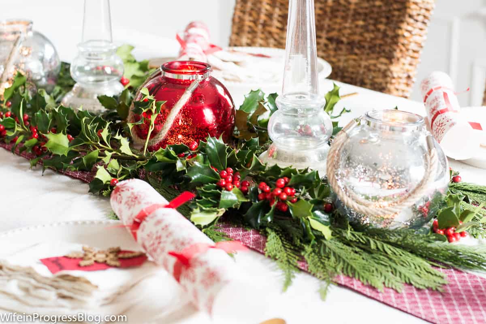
Camera distance of the twine rope wrapped around glass located at (371,204)? Reply in plain English.
About 912 millimeters from the camera.
Which of the red mercury glass ornament and the clear glass vase located at (390,168) is at the greater distance from the camera? Reply in plain English.
Probably the red mercury glass ornament.
Compute the depth of the holly leaf located at (201,174) in camera coordinates. Reply in plain English.
I'd estimate 986 millimeters.
how much further back is the spot at (180,81) compared to the red ribbon tied on cracker located at (201,250)
Reply in plain English.
The spot at (180,81) is farther by 319 millimeters.
